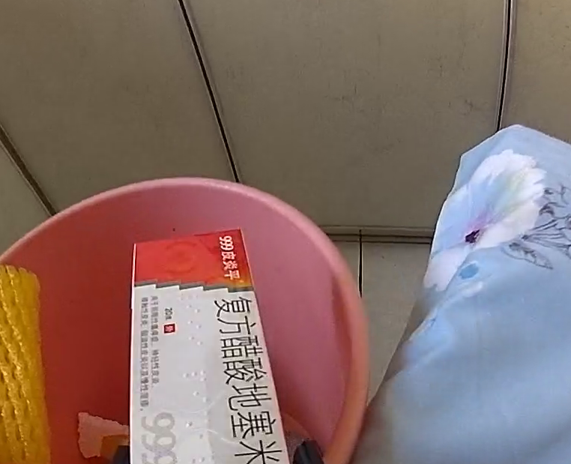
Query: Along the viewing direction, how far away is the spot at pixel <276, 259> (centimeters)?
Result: Approximately 23.7 cm.
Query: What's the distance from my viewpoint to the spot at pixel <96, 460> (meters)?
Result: Approximately 0.291 m.
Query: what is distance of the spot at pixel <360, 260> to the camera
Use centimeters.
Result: Approximately 78.0 cm.
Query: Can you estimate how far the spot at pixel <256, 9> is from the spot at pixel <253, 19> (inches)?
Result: Approximately 0.5 in.
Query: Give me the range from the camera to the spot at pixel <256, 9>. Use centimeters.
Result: Approximately 52.4 cm.
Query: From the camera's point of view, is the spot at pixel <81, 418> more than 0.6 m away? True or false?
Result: False.
